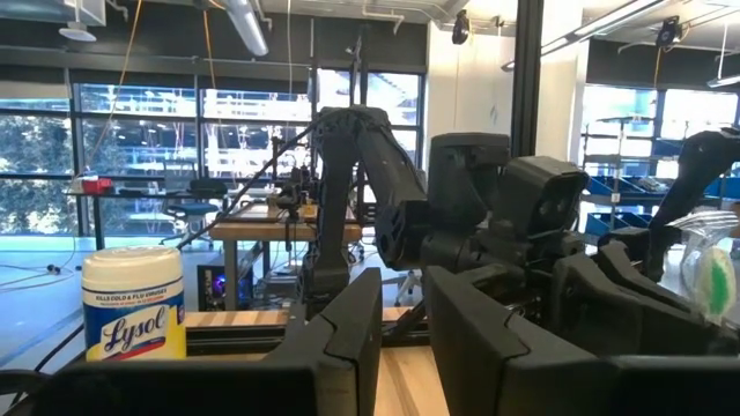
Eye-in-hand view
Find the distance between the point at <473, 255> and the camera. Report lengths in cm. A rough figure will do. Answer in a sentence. The distance from the camera to the point at <473, 255> is 28 cm.
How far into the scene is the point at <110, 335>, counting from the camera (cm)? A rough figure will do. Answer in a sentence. The distance between the lens and the point at <110, 335> is 42 cm.
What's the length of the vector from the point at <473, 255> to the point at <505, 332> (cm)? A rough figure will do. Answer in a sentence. As the crow flies, the point at <473, 255> to the point at <505, 332> is 22 cm.
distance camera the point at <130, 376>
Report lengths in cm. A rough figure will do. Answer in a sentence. In camera coordinates, the point at <130, 376> has a depth of 3 cm.
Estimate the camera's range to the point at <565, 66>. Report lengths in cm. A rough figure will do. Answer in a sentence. The depth of the point at <565, 66> is 394 cm.
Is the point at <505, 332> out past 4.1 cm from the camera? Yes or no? Yes.
